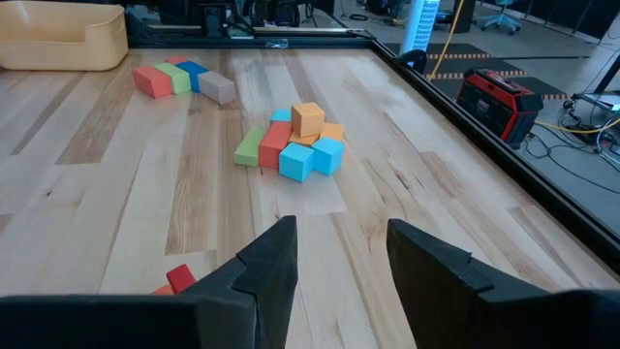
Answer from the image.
(1) please estimate depth for the spot at (437, 94)
Solution: ~54.1 cm.
(2) What's the length of the vector from the spot at (428, 287) to the spot at (325, 317)?
Solution: ~17.9 cm.
(3) Find the distance between the spot at (325, 317) and the camera.
Solution: ~23.7 cm.
(4) Which one is closer up, the spot at (41, 67) or the spot at (148, 241)?
Solution: The spot at (148, 241).
(5) i need the depth for the spot at (154, 99)
Solution: ~48.5 cm.
(6) Now find how far the spot at (437, 94) is from the spot at (41, 67).
Solution: ~67.1 cm.
(7) Please determine how far apart the spot at (148, 241) and the spot at (154, 99) are.
Solution: ~29.1 cm.
